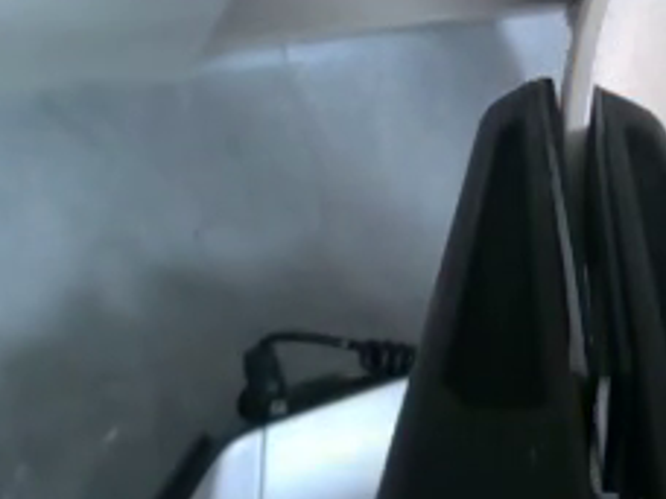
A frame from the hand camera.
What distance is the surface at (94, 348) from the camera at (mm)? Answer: Estimated at 834 mm.
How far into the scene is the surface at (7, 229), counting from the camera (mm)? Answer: Somewhere near 827 mm.
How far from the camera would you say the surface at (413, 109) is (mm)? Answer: It's about 961 mm away.
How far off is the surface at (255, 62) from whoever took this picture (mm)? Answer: Around 915 mm.
